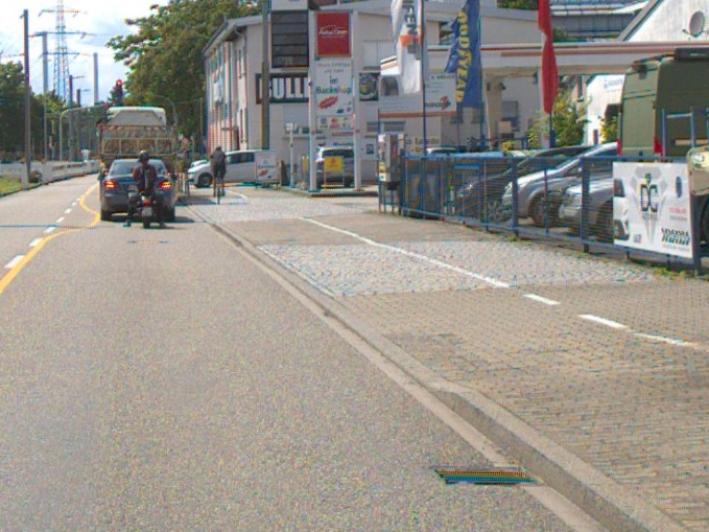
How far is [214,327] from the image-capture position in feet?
50.3

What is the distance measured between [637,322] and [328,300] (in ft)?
13.2

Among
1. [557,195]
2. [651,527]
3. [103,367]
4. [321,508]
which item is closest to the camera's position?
[651,527]

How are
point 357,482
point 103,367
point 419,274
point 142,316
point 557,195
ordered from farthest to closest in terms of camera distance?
point 557,195, point 419,274, point 142,316, point 103,367, point 357,482

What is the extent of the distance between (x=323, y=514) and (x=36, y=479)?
4.97 ft

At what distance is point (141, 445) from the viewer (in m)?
8.96

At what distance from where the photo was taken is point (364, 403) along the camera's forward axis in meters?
11.0

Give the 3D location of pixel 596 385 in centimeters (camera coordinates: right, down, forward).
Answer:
(150, 71, 1089)

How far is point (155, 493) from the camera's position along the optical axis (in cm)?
782

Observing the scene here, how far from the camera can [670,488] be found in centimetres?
772

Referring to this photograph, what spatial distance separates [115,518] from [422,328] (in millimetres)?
7833

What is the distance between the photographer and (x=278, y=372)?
40.2ft

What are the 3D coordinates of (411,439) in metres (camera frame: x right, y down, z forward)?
(0.31, 0.92, 9.56)

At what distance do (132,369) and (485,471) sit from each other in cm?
411

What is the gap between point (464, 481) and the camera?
8625 millimetres

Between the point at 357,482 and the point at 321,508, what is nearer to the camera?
the point at 321,508

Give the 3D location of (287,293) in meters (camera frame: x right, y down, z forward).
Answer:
(-0.76, 0.30, 19.13)

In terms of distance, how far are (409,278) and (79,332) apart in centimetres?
634

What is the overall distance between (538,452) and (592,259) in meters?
13.2

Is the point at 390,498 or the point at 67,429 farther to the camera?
the point at 67,429

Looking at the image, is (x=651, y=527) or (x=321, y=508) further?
(x=321, y=508)

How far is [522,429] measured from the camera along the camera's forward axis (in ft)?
30.9

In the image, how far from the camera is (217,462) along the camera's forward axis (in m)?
8.74
